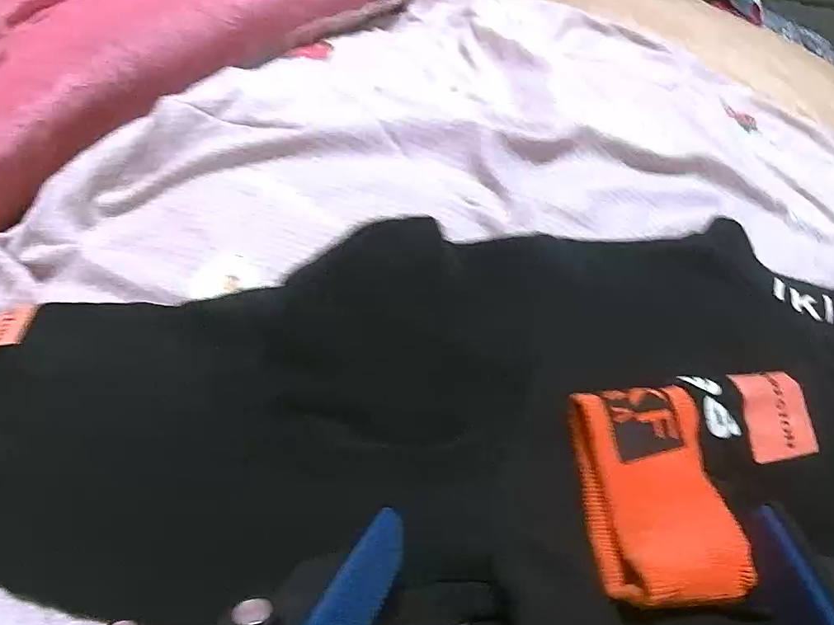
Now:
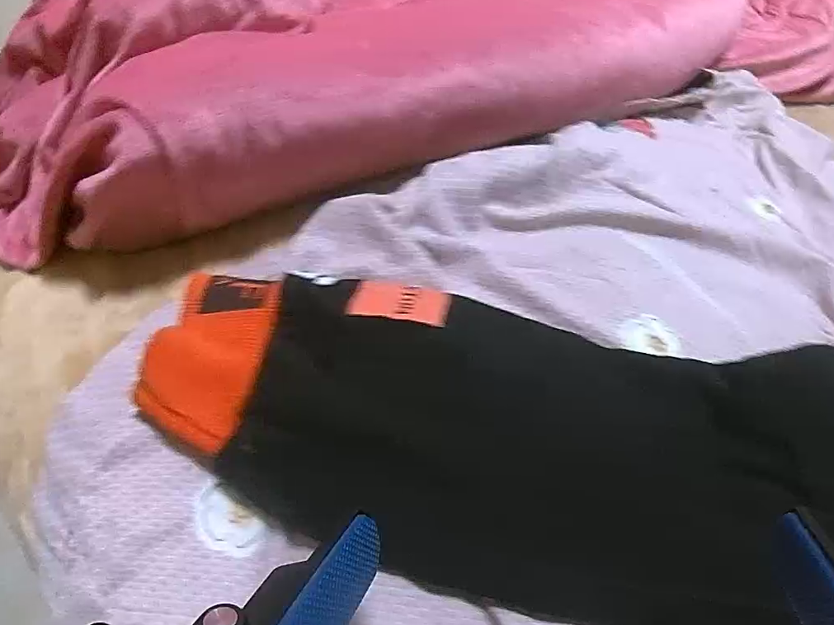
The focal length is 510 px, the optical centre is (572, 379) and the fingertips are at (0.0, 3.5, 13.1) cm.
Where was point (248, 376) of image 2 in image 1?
out of view
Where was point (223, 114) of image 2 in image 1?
out of view
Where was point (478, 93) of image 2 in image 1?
[88, 90]
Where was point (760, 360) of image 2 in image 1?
[316, 264]
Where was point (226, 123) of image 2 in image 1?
out of view
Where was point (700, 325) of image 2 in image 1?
[292, 243]
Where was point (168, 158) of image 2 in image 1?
out of view
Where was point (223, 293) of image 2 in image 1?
out of view
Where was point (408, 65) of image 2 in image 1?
[21, 94]
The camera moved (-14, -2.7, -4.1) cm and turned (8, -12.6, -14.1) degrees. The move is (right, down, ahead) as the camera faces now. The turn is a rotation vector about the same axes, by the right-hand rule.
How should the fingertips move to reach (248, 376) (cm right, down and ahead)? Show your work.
Match in image 1: out of view, so can't triangulate
Estimated depth ~ 16.5 cm
Right of the camera ~ -12.3 cm
Down from the camera ~ -0.1 cm
From the fingertips = (right, down, depth) - fingertips = (-12.3, -0.1, 16.5) - (0.0, 3.5, 13.1) = (-12.3, -3.6, 3.4) cm
Would closing now pinch that exact spot? no
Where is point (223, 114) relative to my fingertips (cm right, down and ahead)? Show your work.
Match in image 1: out of view, so can't triangulate
Estimated depth ~ 17.0 cm
Right of the camera ~ -16.2 cm
Down from the camera ~ -12.3 cm
From the fingertips = (right, down, depth) - fingertips = (-16.2, -12.3, 17.0) - (0.0, 3.5, 13.1) = (-16.2, -15.8, 3.9) cm
Would closing now pinch that exact spot? no
